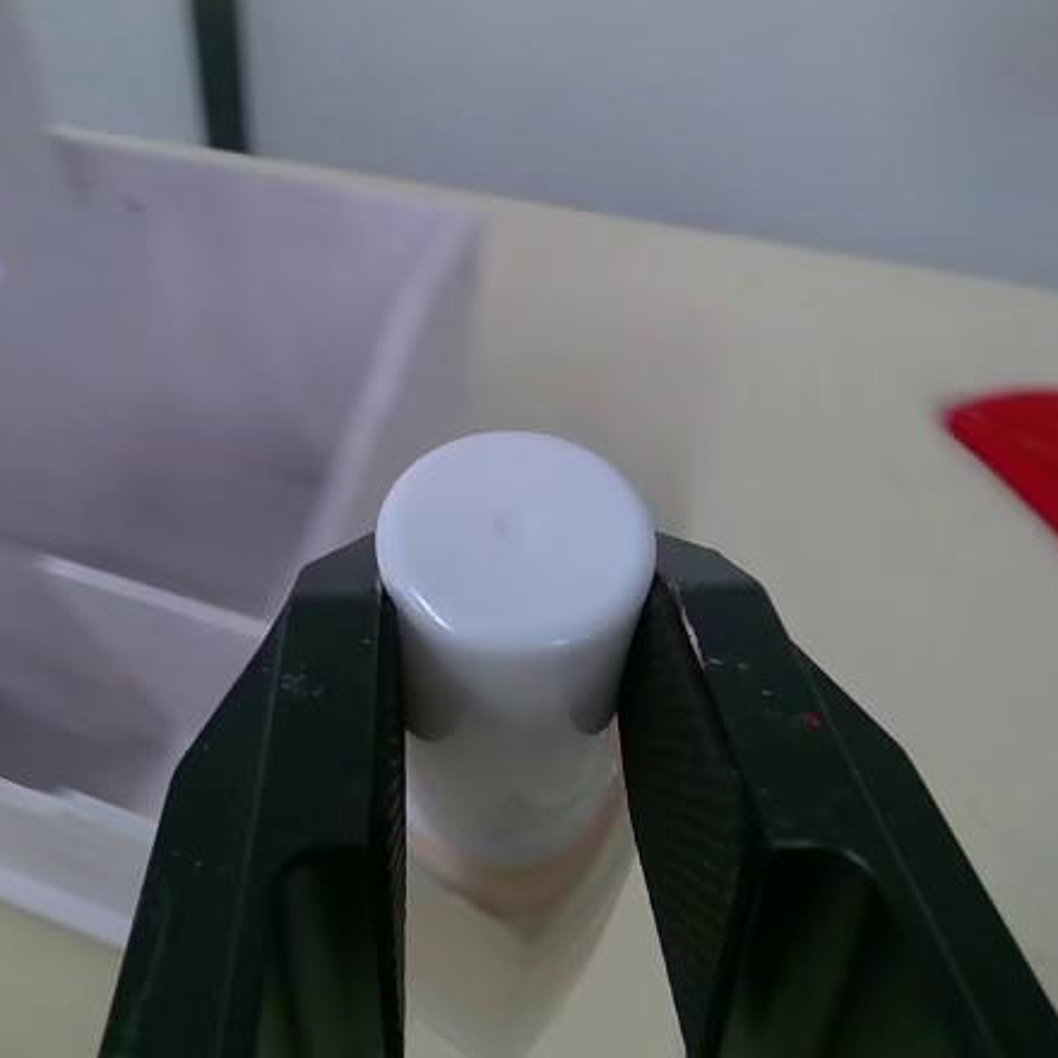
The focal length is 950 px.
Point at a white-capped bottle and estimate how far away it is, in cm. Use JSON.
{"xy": [515, 547], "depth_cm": 8.3}
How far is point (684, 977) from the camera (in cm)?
7.0
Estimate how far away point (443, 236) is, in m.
0.286
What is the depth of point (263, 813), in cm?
6.0
